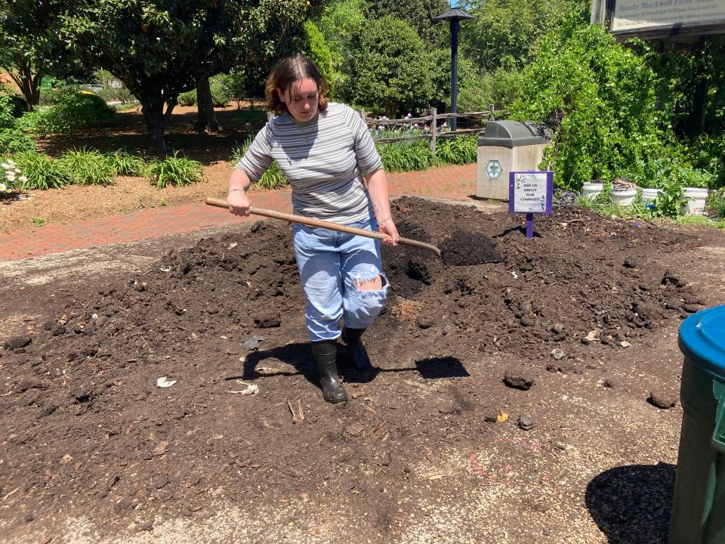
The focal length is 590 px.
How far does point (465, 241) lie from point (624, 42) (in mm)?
6674

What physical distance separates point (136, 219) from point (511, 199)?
580 centimetres

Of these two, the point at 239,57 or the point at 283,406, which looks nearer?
the point at 283,406

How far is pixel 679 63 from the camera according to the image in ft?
31.4

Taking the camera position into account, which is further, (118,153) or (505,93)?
(505,93)

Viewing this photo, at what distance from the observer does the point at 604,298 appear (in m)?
4.31

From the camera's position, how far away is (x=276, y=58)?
13750 millimetres

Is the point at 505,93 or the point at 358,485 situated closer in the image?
the point at 358,485

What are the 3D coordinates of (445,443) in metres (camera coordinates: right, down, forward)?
(0.41, 0.85, 2.91)

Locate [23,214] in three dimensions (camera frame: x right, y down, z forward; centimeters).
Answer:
(-513, -88, 889)

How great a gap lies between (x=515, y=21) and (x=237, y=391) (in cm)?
2784

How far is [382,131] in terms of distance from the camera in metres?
13.5

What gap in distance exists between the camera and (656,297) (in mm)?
4449

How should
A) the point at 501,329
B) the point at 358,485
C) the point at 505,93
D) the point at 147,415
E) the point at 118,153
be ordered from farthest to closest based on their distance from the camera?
the point at 505,93
the point at 118,153
the point at 501,329
the point at 147,415
the point at 358,485

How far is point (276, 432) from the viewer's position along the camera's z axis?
3027 mm

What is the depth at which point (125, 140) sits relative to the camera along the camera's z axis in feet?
49.6

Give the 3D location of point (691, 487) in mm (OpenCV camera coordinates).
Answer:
(1054, 691, 1880)

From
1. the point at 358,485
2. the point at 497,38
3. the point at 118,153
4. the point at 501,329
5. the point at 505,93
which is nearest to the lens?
the point at 358,485

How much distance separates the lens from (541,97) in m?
8.54

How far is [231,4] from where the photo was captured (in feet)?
37.6

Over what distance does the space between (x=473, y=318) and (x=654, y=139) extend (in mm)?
5906

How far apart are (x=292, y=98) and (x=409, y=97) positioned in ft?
59.4

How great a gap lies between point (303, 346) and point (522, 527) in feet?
6.75
